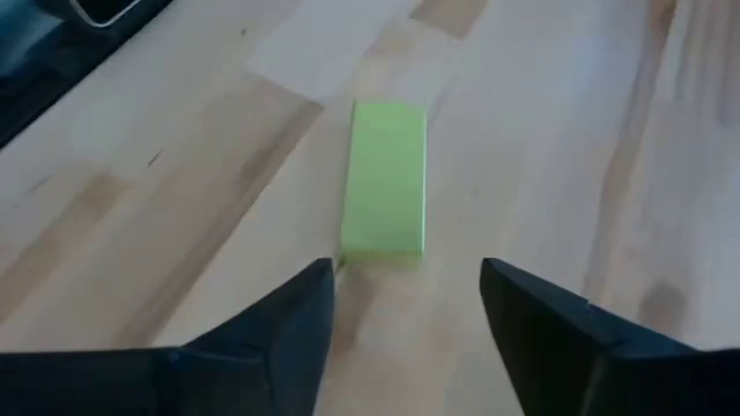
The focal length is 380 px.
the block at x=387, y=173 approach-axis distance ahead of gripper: 4.5 cm
